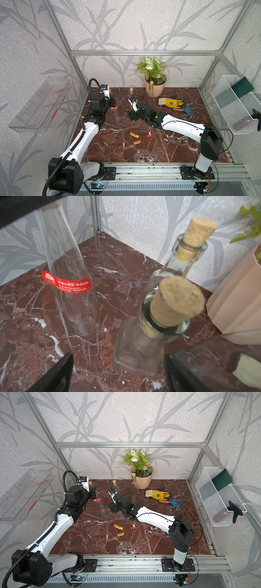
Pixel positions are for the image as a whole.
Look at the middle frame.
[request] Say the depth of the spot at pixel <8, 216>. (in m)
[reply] Approximately 0.068 meters
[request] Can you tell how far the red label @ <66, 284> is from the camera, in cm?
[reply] Approximately 14.7 centimeters
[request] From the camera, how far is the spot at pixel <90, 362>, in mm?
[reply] Approximately 262 millimeters
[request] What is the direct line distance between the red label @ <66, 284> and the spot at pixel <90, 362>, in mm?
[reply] Approximately 207 millimeters
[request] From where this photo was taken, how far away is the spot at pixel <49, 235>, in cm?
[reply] Approximately 10.8 centimeters
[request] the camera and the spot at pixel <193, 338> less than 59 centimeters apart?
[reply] Yes
